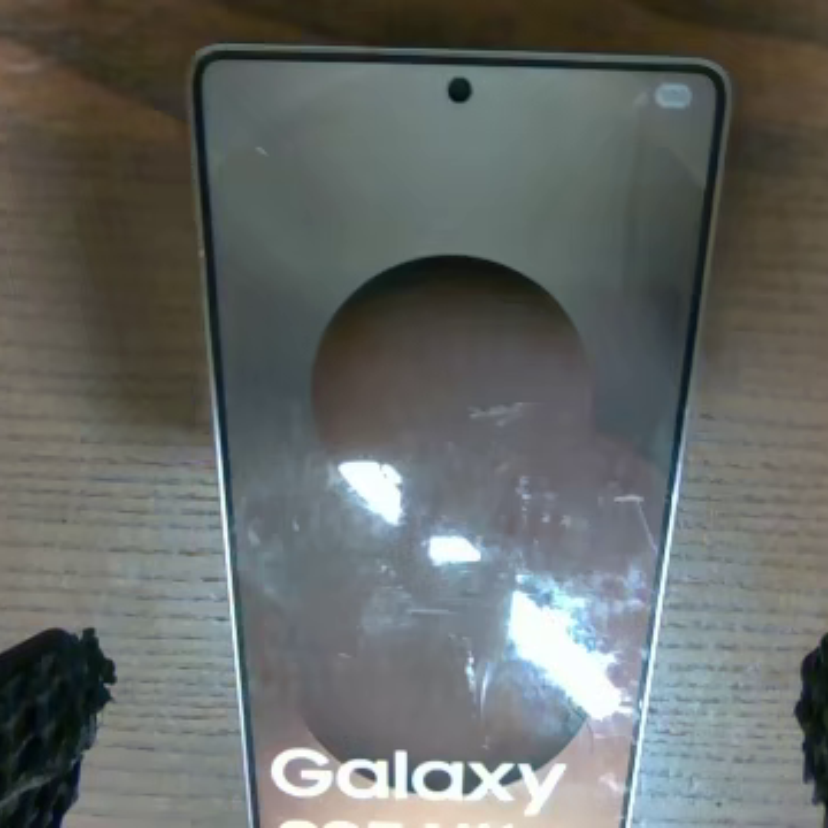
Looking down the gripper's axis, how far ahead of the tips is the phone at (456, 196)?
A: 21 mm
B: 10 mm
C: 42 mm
C
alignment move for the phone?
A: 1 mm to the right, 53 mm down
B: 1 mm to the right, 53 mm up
B
